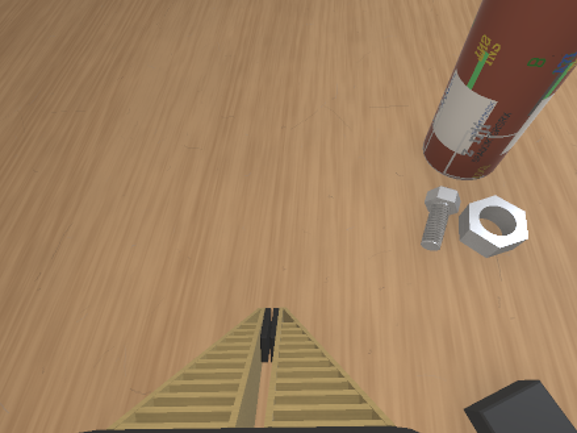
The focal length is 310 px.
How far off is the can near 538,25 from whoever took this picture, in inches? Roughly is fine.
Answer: The depth is 5 inches.
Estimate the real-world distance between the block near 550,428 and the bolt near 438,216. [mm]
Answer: Best guess: 114 millimeters.
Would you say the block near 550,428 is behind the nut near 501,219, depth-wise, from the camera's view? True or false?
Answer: false
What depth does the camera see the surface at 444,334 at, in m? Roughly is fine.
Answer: That's 0.18 meters.
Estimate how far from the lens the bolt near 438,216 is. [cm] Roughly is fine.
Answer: Somewhere near 20 centimeters.
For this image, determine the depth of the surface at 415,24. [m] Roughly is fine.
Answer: The surface at 415,24 sits about 0.32 meters away.
